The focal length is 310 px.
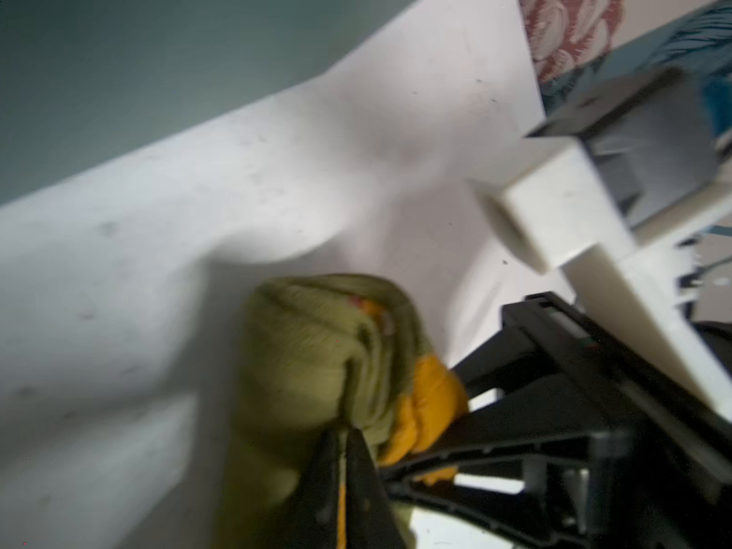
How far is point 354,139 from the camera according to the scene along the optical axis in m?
0.149

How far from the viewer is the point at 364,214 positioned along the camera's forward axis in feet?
0.490

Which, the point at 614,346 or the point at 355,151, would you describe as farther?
the point at 355,151

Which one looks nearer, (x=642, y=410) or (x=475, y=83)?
(x=642, y=410)

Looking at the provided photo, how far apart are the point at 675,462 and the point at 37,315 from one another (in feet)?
0.548

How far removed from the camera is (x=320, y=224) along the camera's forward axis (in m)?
0.127

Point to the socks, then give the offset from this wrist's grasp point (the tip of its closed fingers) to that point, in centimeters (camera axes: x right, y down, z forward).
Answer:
[311, 351], offset (-0.6, -2.9, -1.0)

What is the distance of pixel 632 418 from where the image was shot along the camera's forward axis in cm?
9.8

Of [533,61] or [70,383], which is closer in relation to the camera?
[70,383]

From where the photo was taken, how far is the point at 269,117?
0.113 m

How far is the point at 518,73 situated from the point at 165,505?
1.629 ft

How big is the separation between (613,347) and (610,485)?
42mm

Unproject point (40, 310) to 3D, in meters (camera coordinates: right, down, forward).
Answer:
(-0.075, 0.008, 0.065)

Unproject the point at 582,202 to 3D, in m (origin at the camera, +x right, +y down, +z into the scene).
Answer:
(0.053, -0.017, 0.081)

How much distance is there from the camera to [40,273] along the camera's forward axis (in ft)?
0.213

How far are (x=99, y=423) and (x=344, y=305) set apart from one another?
7.0 cm

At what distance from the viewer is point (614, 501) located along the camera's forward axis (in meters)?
0.106

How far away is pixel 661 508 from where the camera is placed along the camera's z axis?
102 mm
